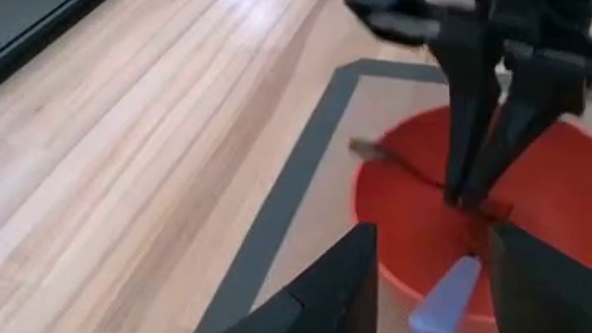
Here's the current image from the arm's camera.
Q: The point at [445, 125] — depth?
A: 32.1 cm
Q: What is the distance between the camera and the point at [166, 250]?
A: 36.9 cm
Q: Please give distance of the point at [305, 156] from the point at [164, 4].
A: 31.8 cm
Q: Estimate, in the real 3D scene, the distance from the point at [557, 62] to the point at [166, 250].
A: 27.1 cm
